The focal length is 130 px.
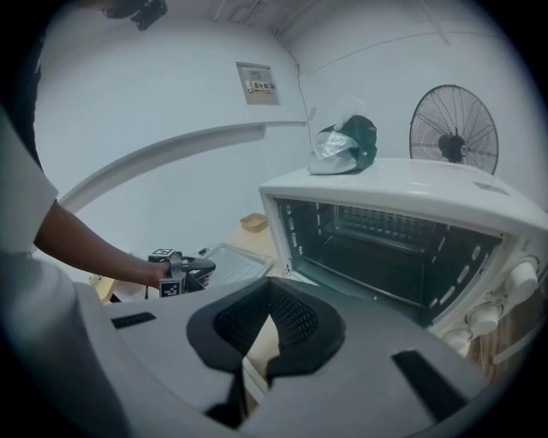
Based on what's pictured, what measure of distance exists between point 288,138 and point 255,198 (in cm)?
85.2

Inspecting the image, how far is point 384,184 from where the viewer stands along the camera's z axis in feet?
0.337

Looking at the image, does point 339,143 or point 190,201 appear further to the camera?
point 190,201

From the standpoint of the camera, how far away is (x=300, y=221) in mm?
309

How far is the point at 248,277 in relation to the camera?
0.387 m

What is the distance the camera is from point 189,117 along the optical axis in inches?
31.91

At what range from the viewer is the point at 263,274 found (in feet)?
1.255

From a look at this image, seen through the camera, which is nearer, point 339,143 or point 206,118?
point 339,143

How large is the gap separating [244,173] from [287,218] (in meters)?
1.222

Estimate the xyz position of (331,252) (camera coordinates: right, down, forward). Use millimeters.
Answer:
(191, 116, 380)

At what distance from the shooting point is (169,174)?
0.958 meters

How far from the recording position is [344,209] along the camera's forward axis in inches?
15.36

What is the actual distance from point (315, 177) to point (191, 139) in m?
1.321

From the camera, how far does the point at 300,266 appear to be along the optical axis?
341 millimetres

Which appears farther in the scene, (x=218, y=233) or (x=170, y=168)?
(x=218, y=233)

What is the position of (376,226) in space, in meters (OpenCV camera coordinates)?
(0.315, 0.030, 0.327)

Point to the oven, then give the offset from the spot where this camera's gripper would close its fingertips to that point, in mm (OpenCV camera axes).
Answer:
[384,248], offset (349, 45, 204)

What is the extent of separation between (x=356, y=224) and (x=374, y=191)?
335 millimetres
